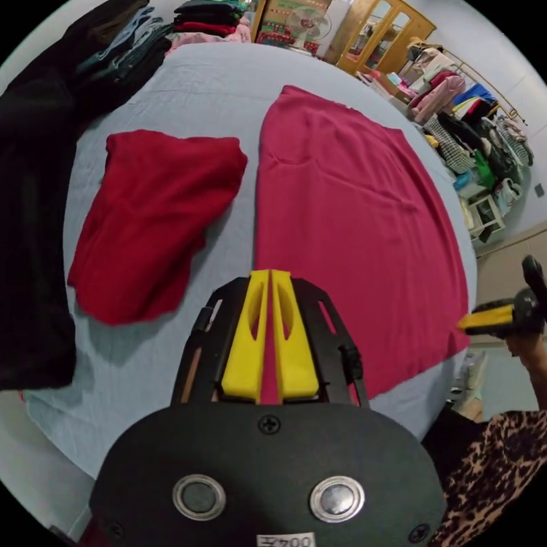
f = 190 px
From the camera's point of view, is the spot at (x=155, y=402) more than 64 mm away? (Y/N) Y
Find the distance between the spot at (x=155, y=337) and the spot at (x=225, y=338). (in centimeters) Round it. 13 cm
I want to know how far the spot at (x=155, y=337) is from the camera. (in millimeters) 154 mm
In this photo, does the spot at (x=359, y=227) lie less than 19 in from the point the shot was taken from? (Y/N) Y
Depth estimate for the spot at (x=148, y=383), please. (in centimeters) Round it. 14 cm
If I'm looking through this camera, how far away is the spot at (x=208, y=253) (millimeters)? 185 mm
